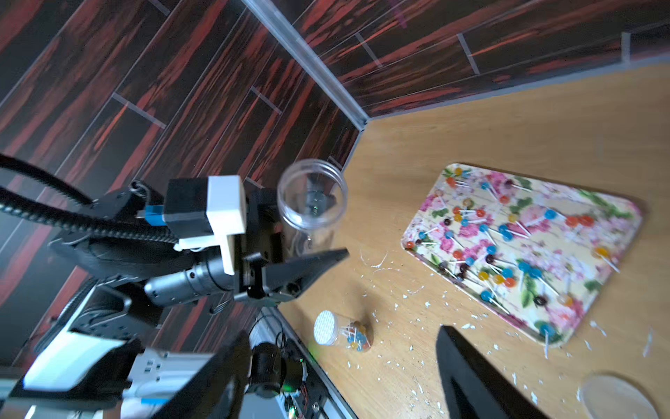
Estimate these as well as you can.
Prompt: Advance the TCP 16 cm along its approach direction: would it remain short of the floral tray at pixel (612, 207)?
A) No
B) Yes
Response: B) Yes

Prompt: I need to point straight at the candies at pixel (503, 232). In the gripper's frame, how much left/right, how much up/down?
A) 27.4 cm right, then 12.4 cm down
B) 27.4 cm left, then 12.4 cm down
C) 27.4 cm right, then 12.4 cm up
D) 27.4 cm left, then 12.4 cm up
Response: A) 27.4 cm right, then 12.4 cm down

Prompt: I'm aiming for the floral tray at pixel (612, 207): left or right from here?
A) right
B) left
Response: A) right

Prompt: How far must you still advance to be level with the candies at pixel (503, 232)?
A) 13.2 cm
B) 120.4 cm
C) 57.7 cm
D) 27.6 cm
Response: D) 27.6 cm

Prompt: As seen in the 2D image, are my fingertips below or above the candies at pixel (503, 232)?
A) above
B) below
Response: B) below

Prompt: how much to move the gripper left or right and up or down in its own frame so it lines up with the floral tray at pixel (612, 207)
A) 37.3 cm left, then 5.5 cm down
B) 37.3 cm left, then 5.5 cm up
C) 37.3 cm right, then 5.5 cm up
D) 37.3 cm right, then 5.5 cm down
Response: D) 37.3 cm right, then 5.5 cm down

